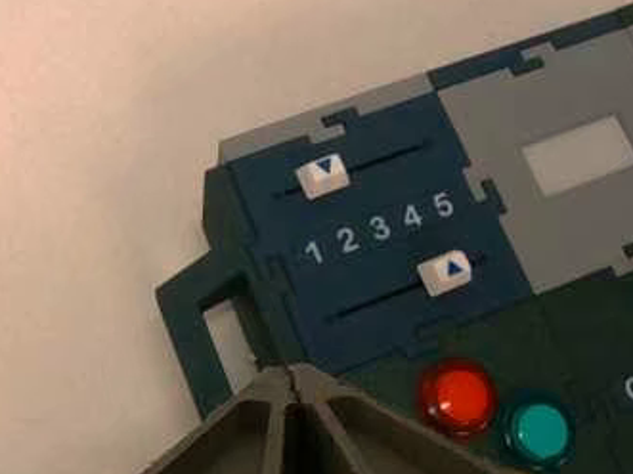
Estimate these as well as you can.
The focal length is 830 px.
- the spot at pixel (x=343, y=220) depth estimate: 35.5 cm.
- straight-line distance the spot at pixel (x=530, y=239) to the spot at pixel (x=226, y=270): 13.1 cm.
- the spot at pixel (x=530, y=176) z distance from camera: 37.4 cm.
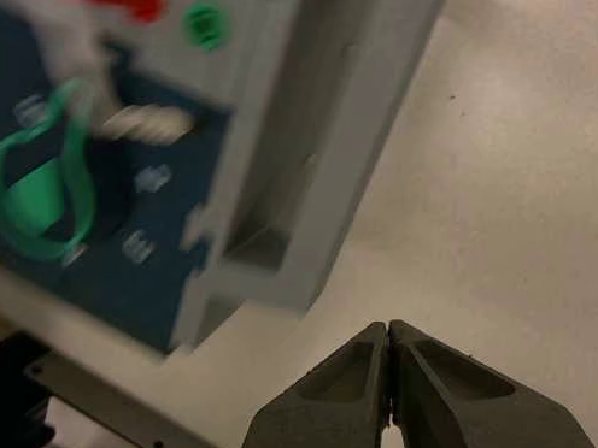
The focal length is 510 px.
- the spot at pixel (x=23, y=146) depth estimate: 20.2 cm.
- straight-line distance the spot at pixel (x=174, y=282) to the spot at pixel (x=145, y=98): 6.7 cm.
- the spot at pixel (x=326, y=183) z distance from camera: 16.5 cm.
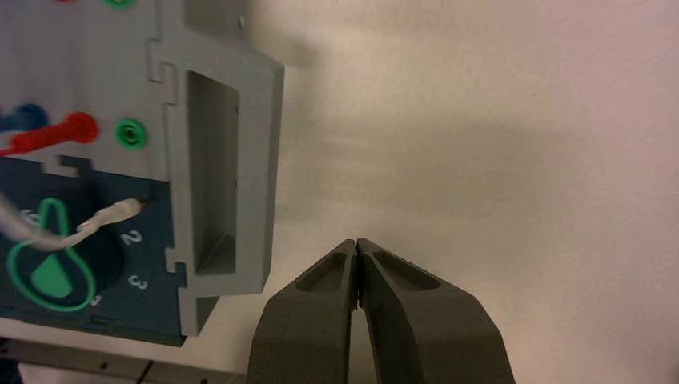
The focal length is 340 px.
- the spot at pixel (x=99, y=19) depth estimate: 14.3 cm.
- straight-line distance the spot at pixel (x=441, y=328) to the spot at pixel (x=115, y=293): 19.4 cm.
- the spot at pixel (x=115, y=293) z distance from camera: 19.2 cm.
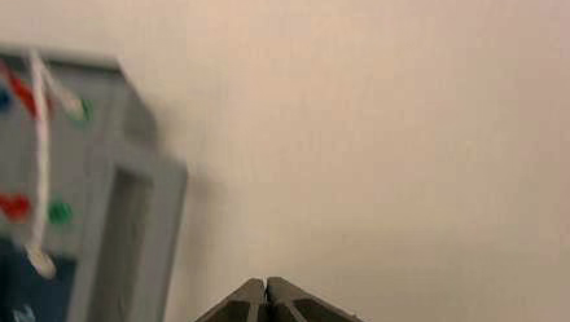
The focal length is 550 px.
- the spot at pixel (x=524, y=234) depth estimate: 37.4 cm.
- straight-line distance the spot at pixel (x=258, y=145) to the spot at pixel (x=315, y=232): 7.1 cm.
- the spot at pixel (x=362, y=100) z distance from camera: 39.3 cm.
